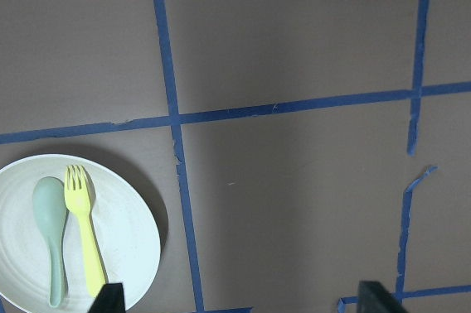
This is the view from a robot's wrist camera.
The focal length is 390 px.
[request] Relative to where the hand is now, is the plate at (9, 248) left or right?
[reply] left
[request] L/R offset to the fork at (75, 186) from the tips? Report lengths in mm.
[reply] left: 155
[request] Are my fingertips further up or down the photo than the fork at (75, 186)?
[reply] down
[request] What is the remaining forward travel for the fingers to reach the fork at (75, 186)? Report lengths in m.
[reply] 0.24
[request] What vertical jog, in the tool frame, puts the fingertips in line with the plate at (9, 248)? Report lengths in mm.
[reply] down: 75
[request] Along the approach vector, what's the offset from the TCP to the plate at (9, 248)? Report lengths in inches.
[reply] 10
